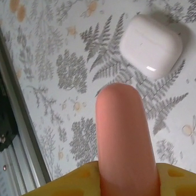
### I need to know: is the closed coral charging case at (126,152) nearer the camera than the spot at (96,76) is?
yes

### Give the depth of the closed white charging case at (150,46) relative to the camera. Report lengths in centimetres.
18.0 cm

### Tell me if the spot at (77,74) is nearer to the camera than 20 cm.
no

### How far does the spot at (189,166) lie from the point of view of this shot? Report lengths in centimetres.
17.6 cm

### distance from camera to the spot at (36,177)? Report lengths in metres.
0.350 m

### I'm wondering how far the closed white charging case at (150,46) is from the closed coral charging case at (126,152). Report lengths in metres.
0.125 m

